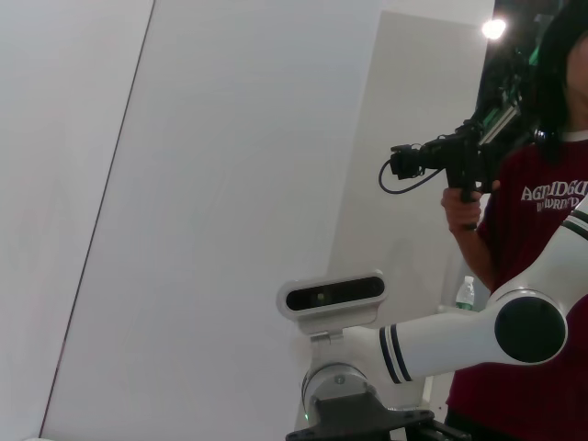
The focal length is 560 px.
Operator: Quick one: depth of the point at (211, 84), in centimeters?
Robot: 98.2 cm
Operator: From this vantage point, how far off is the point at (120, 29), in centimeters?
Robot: 91.5 cm
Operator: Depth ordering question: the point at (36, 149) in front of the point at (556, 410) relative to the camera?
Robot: Yes
